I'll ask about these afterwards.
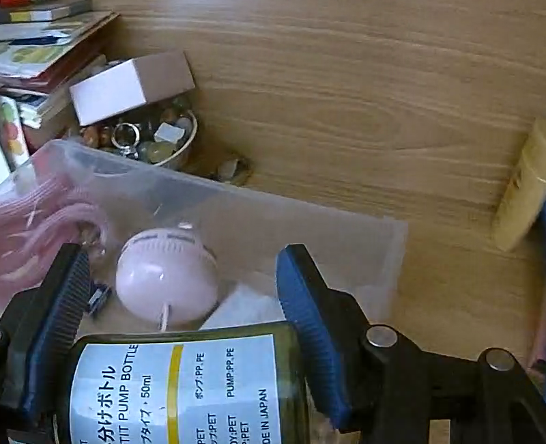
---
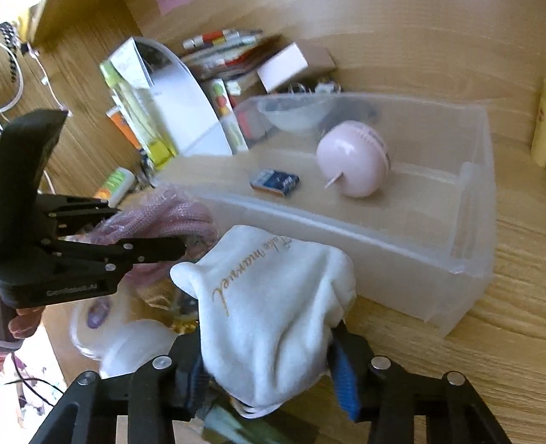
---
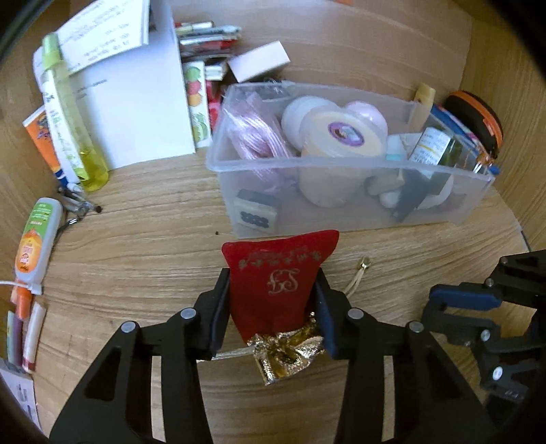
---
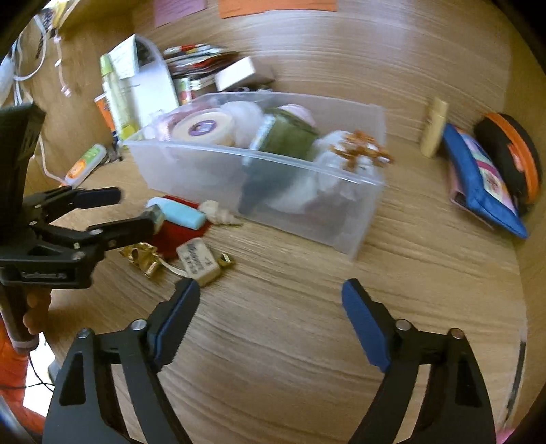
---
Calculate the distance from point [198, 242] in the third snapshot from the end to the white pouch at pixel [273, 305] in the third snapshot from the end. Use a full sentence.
The Euclidean distance from point [198, 242] in the third snapshot from the end to the white pouch at pixel [273, 305] in the third snapshot from the end measures 5.1 inches.

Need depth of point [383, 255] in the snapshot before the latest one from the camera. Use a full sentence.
The picture puts point [383, 255] in the snapshot before the latest one at a depth of 6.1 inches.

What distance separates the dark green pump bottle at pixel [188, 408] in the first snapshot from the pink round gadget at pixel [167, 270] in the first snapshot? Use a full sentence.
The direct distance between the dark green pump bottle at pixel [188, 408] in the first snapshot and the pink round gadget at pixel [167, 270] in the first snapshot works out to 6.0 inches.

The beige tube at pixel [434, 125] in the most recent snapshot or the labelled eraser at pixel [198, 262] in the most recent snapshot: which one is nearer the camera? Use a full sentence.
Between the beige tube at pixel [434, 125] in the most recent snapshot and the labelled eraser at pixel [198, 262] in the most recent snapshot, the one closer to the camera is the labelled eraser.

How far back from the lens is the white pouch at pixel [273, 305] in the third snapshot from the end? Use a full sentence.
From the lens, the white pouch at pixel [273, 305] in the third snapshot from the end is about 3.6 inches away.

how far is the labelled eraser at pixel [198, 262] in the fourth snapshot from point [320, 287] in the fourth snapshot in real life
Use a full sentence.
From point [320, 287] in the fourth snapshot to the labelled eraser at pixel [198, 262] in the fourth snapshot it is 3.6 inches.

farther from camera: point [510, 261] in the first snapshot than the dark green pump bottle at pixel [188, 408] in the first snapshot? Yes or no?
Yes.

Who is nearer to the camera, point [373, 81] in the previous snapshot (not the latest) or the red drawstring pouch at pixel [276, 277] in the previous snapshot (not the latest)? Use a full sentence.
Between point [373, 81] in the previous snapshot (not the latest) and the red drawstring pouch at pixel [276, 277] in the previous snapshot (not the latest), the one closer to the camera is the red drawstring pouch at pixel [276, 277] in the previous snapshot (not the latest).

